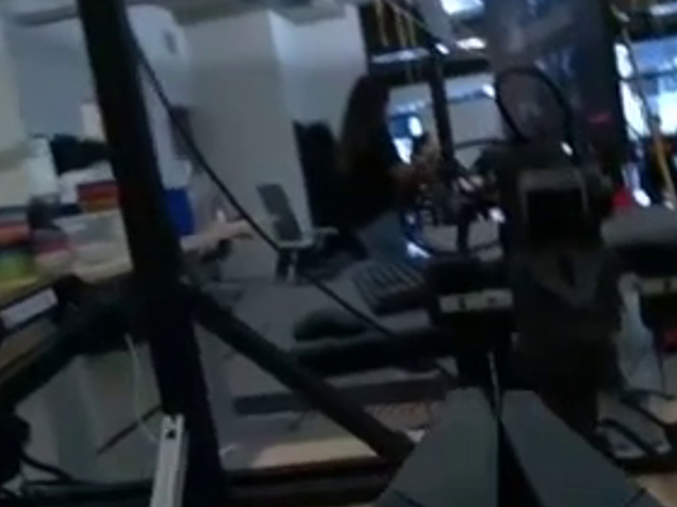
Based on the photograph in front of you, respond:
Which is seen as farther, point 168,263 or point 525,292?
point 168,263

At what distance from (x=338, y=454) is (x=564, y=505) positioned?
76.4 cm

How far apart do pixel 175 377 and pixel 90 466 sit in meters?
0.178

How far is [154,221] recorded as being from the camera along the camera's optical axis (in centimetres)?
73.9

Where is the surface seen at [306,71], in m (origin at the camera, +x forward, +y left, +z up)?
(4.690, 0.172, 1.057)

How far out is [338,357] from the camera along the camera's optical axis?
3.527ft

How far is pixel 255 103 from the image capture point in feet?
15.445

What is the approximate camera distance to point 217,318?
74.0cm

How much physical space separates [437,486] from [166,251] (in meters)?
0.688

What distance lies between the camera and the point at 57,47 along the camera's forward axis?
379.8 cm

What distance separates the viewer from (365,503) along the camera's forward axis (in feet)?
2.385

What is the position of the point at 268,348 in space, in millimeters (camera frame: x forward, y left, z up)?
(735, 63, -88)

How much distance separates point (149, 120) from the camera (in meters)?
0.753

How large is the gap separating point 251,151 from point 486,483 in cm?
470.4

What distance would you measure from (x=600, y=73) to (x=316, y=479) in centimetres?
69.8

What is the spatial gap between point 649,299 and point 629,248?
1.52 inches

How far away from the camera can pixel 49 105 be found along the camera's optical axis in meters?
3.773

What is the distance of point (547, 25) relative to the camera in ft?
4.116

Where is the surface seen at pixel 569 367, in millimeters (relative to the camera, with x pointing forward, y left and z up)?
(675, -203, -101)
